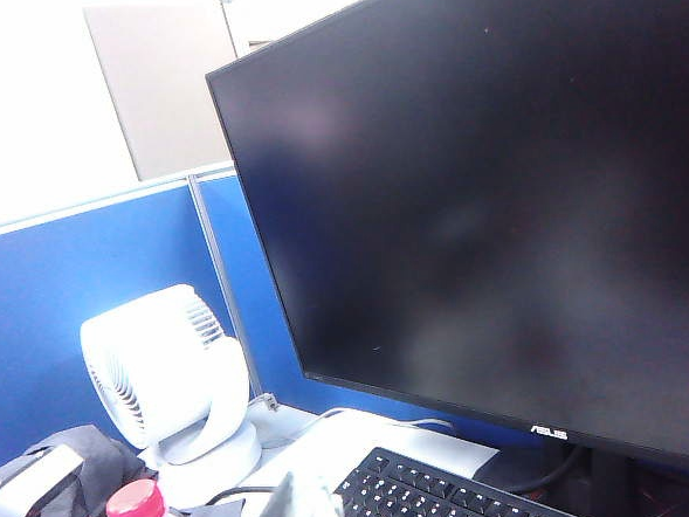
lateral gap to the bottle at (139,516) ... Left 10.7 centimetres
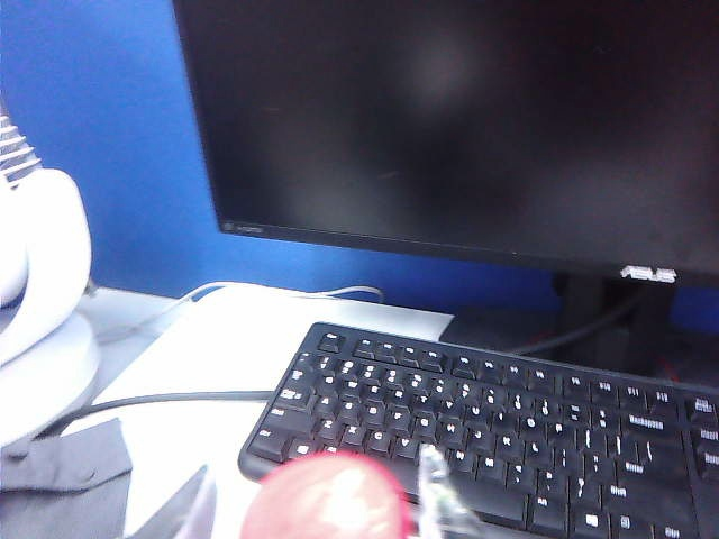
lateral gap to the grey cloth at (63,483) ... Left 19.7 centimetres
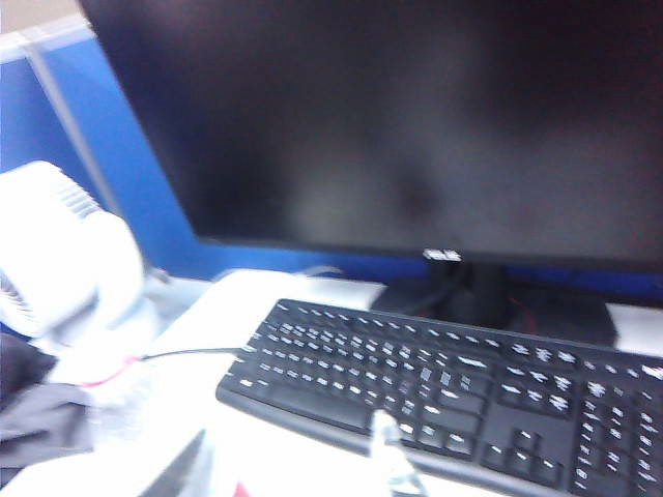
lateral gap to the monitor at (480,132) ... Right 10.5 centimetres
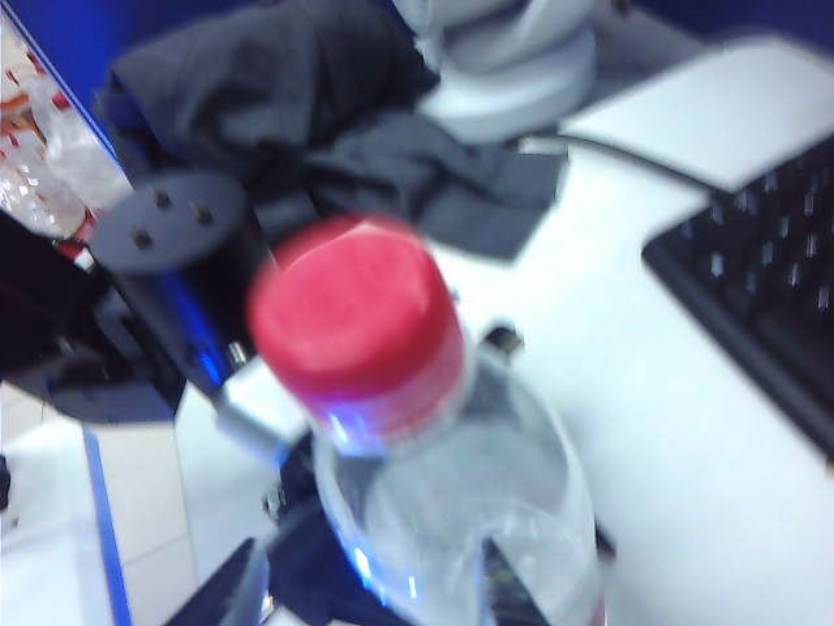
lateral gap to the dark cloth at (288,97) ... Left 10.1 centimetres
